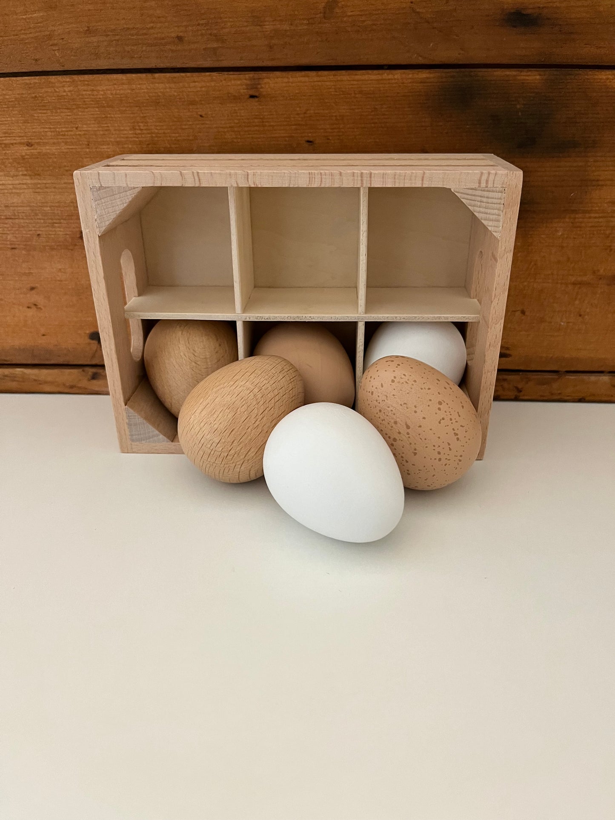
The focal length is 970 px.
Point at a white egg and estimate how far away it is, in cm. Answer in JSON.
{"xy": [334, 472], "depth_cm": 32.9}
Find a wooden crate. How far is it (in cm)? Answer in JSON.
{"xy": [294, 256], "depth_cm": 42.7}
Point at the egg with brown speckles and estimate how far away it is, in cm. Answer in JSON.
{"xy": [421, 420], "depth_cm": 35.5}
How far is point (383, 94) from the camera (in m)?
0.399
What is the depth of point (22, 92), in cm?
40.7
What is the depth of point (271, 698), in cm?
29.2
